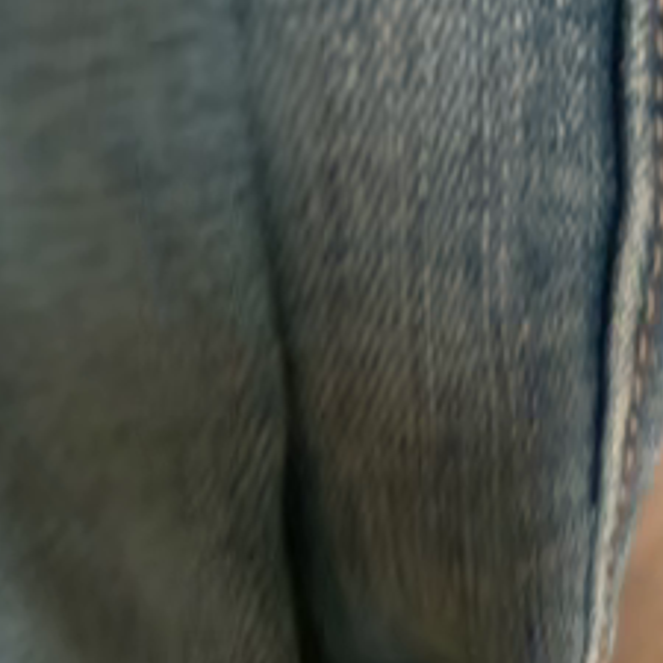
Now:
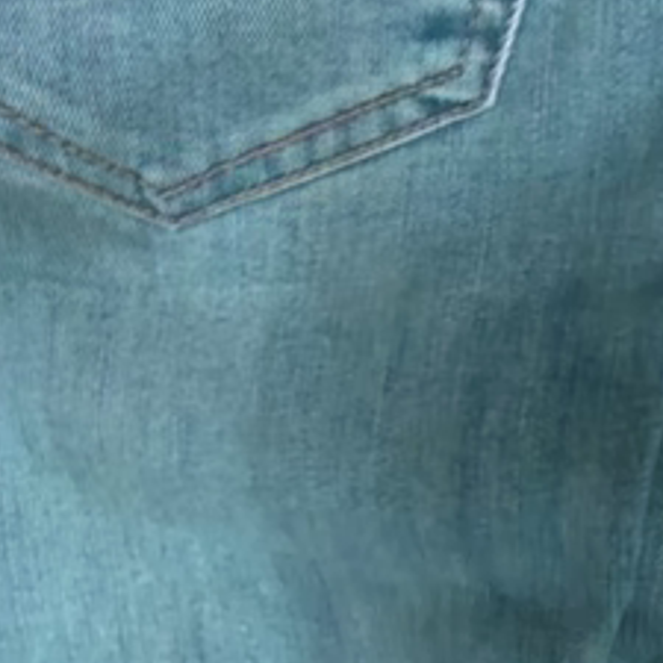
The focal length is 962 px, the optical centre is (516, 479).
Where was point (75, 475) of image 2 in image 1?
out of view
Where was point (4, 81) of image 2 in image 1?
out of view
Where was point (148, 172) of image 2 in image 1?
out of view
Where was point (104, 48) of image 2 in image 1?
out of view
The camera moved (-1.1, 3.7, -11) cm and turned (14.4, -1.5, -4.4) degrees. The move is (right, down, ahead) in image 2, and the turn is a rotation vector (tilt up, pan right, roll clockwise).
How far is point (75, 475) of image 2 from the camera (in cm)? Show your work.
Match in image 1: out of view, so can't triangulate
Depth by eye: about 19.9 cm
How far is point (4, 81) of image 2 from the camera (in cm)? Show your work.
Match in image 1: out of view, so can't triangulate
Depth by eye: about 17.6 cm
